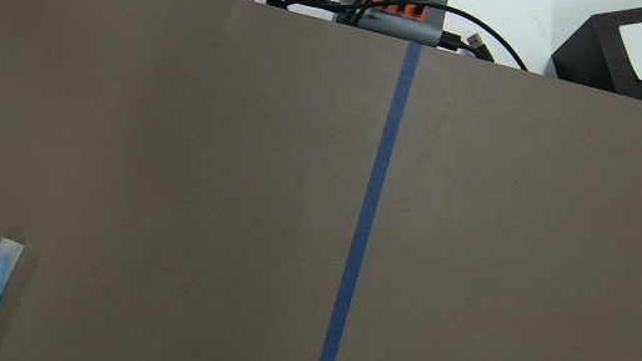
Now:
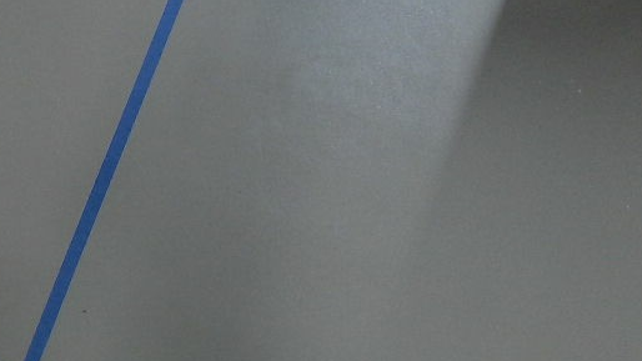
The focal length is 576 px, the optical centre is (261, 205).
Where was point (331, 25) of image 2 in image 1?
[531, 211]
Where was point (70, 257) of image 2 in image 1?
out of view
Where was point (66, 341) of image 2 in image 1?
out of view
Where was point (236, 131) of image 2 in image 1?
[452, 328]
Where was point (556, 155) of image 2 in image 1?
out of view
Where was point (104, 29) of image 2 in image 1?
[303, 229]
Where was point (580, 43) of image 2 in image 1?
out of view
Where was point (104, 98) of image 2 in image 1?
[311, 301]
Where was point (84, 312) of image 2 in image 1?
out of view
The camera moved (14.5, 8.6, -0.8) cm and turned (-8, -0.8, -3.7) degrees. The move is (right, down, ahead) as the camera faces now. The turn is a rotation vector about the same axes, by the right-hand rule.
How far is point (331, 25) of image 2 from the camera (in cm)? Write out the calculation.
Match in image 1: (531, 211)
Lens distortion: small
With the camera's turn undone = (531, 211) rotated by (8, 0.8, 3.7) degrees = (544, 148)
Parallax in x = 544 - 331 = 213 px
Pixels from centre = 544 - 261 = 283 px
Depth = (focal length * move right - pixels from centre * move ahead) / parallax = (576 * 14.5 - 283 * (-0.8)) / 213 = (8352 - (-226.4)) / 213 = 8578.4 / 213 = 40.3 cm
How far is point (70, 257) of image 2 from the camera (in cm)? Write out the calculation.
Match in image 1: out of view, so can't triangulate
Depth ~ 38.6 cm
